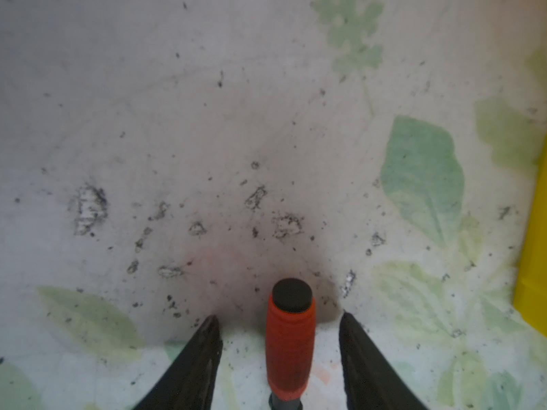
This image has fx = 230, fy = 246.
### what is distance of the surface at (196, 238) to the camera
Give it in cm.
8.9 cm

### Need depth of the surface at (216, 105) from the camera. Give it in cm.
7.7 cm

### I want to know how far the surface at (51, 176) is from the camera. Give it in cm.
8.0 cm

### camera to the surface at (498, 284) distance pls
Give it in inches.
4.0 in

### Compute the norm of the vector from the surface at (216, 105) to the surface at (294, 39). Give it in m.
0.032 m

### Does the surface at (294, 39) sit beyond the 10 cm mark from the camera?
no

